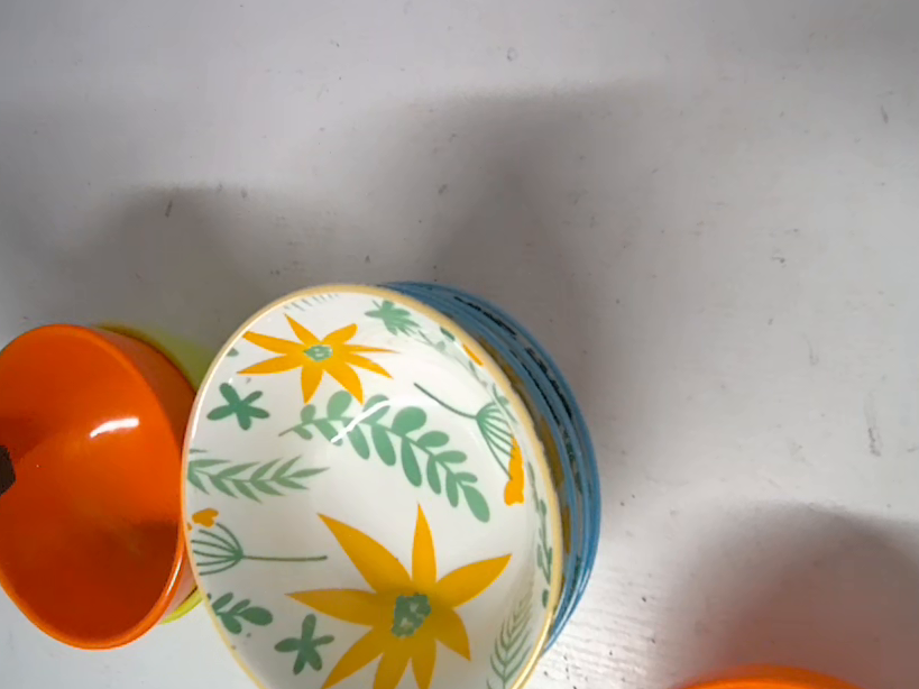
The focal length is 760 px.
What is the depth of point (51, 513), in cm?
31.2
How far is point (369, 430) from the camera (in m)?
0.254
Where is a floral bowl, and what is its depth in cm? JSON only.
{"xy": [364, 469], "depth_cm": 25.7}
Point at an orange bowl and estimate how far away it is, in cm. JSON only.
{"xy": [86, 400], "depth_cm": 30.9}
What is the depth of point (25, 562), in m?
0.301
